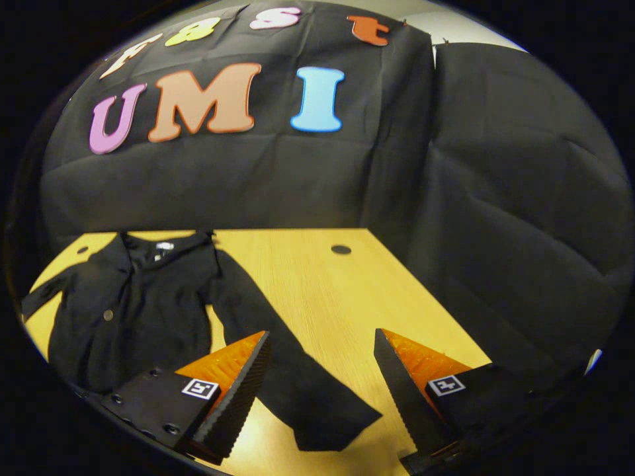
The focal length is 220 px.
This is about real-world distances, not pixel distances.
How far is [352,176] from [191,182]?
1.850ft

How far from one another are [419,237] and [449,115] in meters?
0.66

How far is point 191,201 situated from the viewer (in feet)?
2.13

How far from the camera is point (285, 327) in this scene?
0.970ft

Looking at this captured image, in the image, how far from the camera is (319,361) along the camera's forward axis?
0.790 feet

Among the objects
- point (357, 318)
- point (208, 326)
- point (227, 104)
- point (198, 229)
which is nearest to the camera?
point (208, 326)

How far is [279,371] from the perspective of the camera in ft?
0.71

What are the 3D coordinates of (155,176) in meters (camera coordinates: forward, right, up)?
(0.565, -0.551, 0.259)

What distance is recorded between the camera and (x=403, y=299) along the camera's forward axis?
0.38m

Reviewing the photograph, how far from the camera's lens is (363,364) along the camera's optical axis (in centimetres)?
23.9

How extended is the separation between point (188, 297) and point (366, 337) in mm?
304

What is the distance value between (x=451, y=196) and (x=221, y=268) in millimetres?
846

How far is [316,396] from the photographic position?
185 mm

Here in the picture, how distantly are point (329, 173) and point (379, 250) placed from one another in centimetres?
36.0

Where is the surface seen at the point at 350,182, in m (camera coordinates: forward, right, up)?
(0.776, 0.122, 0.236)

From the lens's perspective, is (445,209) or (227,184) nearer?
(227,184)

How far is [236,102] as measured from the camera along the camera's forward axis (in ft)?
1.79

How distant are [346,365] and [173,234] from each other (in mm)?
661

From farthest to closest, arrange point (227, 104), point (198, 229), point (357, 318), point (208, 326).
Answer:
point (198, 229) > point (227, 104) > point (357, 318) > point (208, 326)

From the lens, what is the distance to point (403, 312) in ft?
1.13

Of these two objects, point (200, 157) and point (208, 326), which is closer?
point (208, 326)

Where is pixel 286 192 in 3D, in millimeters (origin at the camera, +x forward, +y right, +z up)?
(731, -104, 181)

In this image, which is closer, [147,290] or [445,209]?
[147,290]
